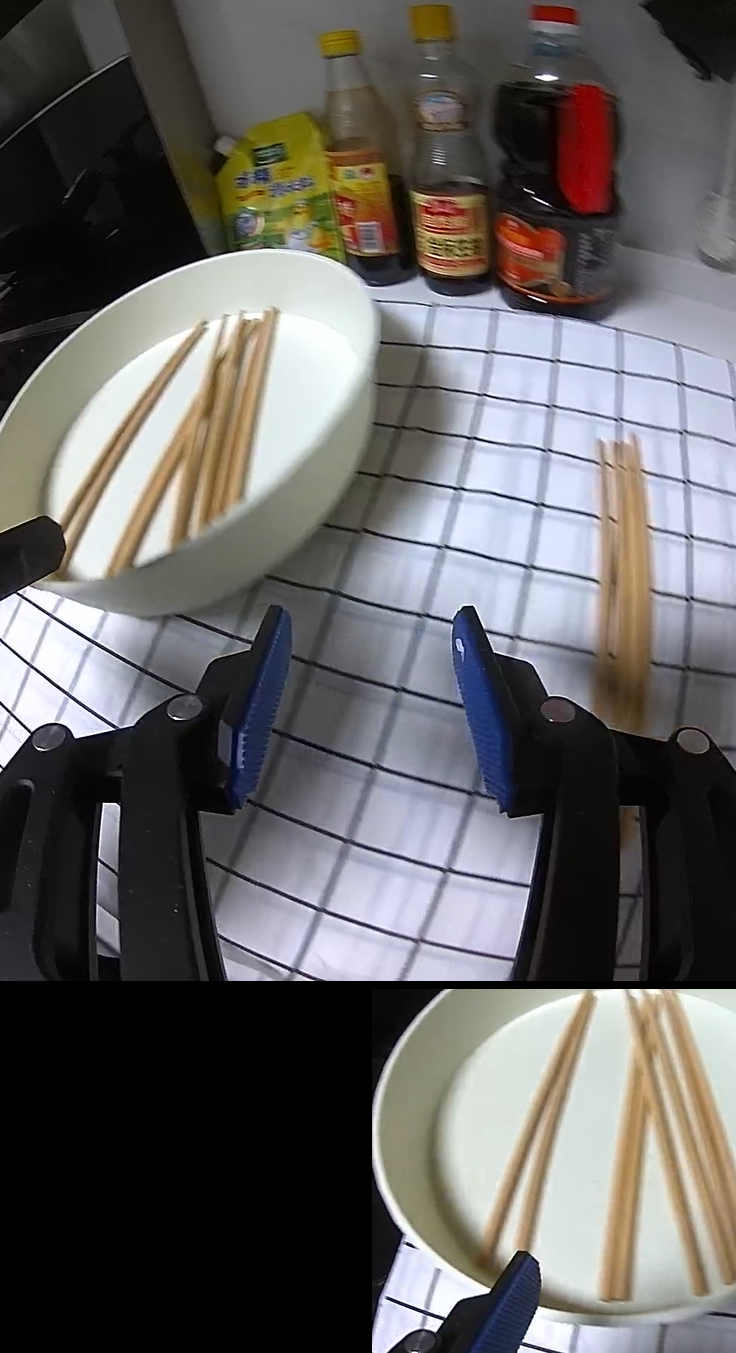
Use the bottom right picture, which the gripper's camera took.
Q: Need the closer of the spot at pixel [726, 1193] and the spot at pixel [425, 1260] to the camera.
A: spot at pixel [726, 1193]
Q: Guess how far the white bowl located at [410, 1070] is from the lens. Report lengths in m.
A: 0.269
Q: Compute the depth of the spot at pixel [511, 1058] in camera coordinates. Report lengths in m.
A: 0.313
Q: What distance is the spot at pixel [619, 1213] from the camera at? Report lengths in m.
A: 0.232
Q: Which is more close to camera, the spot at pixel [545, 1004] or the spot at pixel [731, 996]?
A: spot at pixel [731, 996]
